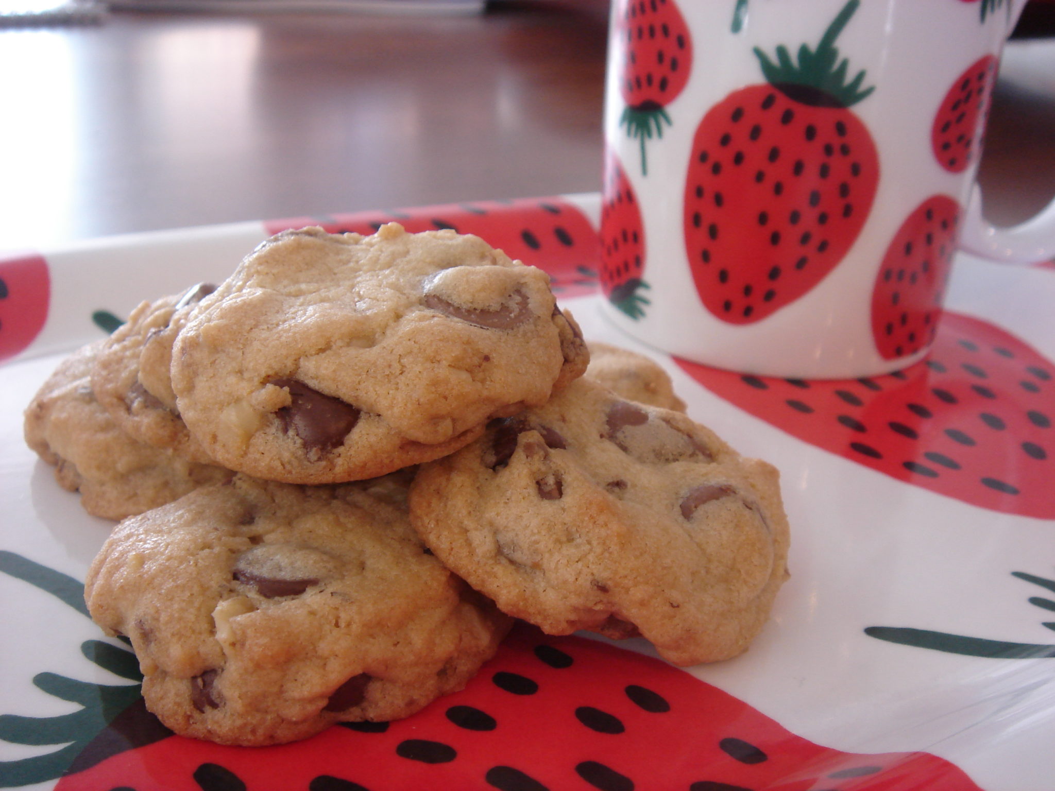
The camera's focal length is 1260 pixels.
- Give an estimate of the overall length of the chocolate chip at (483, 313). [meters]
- 0.015 meters
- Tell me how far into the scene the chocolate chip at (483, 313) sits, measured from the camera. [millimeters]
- 182 millimeters
